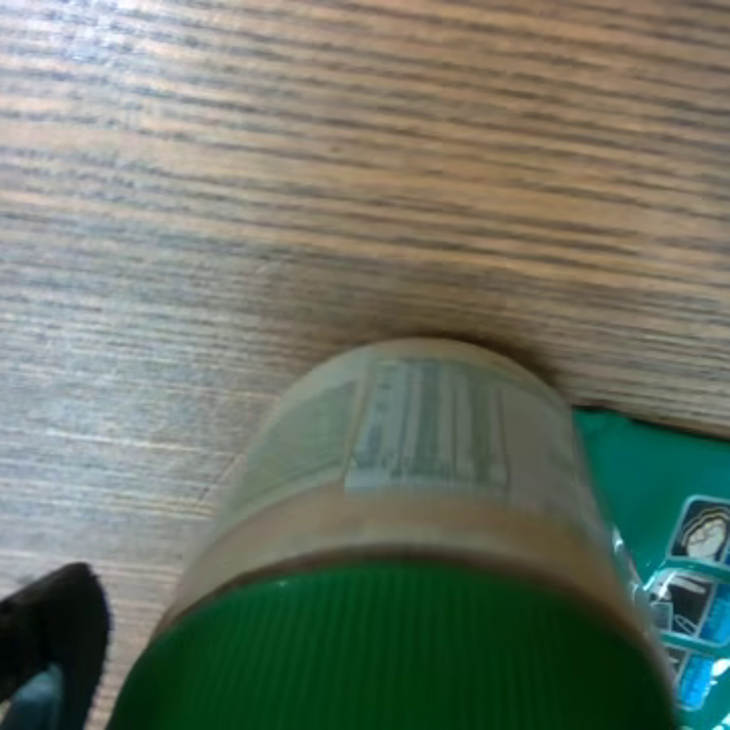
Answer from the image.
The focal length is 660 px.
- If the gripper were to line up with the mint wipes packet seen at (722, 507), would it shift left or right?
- right
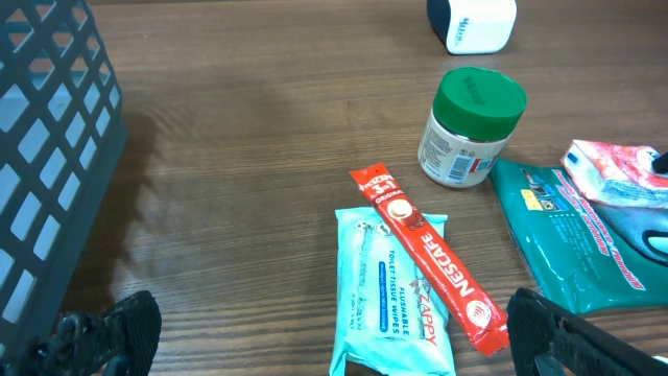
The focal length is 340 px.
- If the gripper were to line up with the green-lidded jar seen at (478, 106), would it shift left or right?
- right
